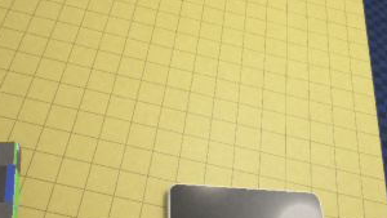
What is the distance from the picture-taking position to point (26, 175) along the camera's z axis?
1.071ft

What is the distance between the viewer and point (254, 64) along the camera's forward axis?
1.523 ft

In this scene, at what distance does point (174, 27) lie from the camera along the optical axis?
46.7 cm

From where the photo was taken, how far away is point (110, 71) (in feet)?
1.35

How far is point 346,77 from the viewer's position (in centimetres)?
48.7

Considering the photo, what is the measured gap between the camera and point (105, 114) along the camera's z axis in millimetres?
380

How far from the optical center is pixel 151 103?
40.1 cm
